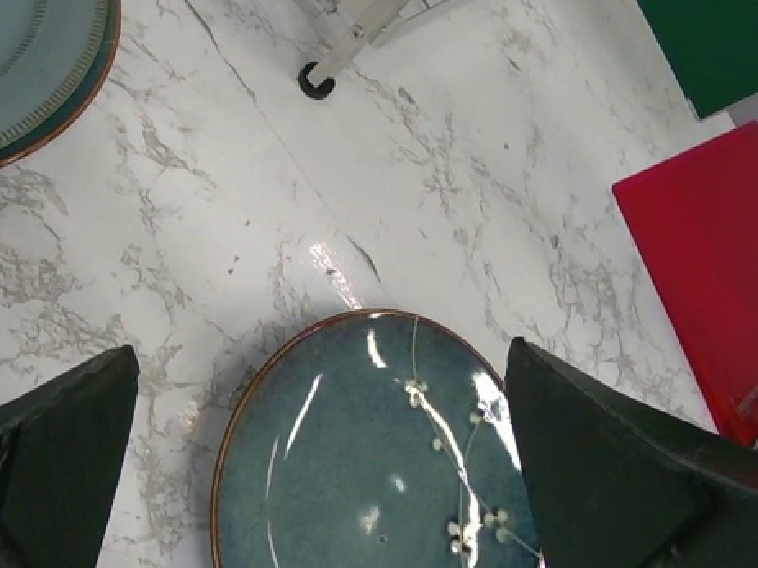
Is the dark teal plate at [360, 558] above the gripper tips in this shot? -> nope
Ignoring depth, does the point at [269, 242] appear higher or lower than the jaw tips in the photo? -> higher
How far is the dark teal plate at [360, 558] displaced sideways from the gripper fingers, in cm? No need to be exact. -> 2 right
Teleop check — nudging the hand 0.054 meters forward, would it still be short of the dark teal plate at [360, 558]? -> nope
